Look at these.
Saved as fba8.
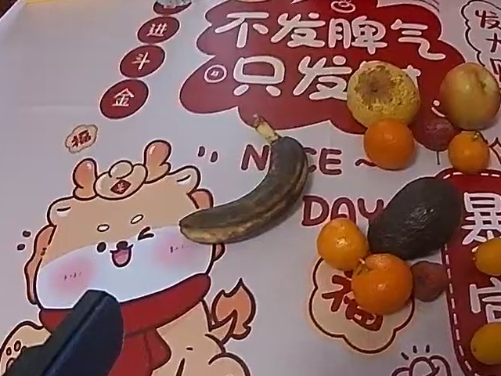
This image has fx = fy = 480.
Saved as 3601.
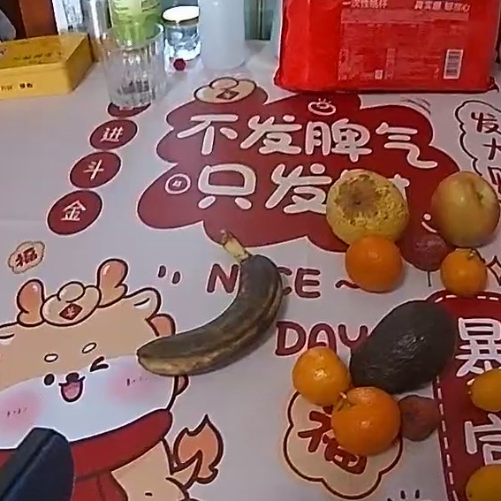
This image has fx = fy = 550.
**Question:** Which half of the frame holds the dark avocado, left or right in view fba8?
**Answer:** Right.

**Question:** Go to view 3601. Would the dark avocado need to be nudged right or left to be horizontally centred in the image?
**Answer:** Left.

